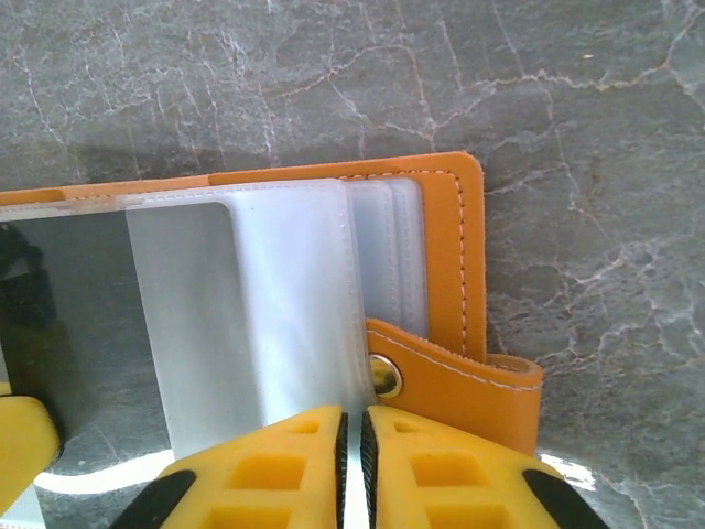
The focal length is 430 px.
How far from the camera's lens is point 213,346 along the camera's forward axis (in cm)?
9.4

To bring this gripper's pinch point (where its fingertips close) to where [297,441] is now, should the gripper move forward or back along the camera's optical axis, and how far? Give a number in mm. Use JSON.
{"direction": "back", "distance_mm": 20}

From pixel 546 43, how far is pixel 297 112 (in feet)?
0.16

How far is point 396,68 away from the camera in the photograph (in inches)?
3.33

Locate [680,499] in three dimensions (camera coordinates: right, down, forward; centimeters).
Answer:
(6.3, 4.7, 8.4)

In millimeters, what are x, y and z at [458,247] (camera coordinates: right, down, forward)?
(19, -2, 80)

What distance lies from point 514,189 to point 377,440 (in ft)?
0.17

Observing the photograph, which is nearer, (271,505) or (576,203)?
(271,505)

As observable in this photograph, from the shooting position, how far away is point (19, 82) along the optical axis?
0.368 ft

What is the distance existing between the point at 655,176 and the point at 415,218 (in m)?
0.04

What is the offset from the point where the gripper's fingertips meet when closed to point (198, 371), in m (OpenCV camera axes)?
(-0.036, -0.010, 0.003)

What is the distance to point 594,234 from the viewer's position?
3.14 inches

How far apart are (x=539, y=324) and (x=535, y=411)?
1.8 centimetres

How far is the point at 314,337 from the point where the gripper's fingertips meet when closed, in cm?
2.4

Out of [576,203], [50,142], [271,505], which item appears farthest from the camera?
[50,142]

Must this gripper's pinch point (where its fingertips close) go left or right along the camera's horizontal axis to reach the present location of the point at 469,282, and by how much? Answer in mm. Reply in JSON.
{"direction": "right", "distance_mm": 21}

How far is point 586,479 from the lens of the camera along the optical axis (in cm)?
8.8

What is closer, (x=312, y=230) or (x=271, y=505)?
(x=271, y=505)

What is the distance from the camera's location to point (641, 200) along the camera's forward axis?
0.08 metres

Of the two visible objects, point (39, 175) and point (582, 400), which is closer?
point (582, 400)

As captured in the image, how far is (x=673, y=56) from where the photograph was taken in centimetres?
7.1

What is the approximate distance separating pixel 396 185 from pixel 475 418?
44 mm

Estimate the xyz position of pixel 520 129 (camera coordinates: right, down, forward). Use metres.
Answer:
(0.031, -0.025, 0.080)

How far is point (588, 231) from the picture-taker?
0.262 feet

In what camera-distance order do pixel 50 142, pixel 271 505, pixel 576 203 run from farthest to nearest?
pixel 50 142 → pixel 576 203 → pixel 271 505

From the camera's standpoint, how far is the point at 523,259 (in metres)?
0.08

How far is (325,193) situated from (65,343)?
8.2 cm
